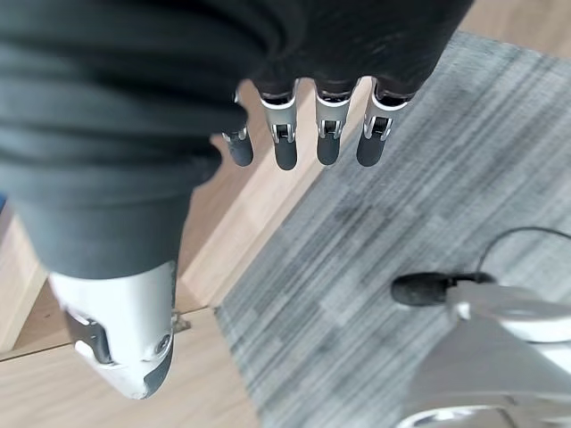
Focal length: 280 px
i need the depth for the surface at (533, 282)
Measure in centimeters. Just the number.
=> 48
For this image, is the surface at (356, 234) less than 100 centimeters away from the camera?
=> yes
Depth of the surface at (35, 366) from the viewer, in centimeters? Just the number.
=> 39
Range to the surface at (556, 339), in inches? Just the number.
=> 10
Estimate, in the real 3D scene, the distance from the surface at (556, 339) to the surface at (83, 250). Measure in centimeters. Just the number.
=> 36
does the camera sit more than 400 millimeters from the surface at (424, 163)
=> yes
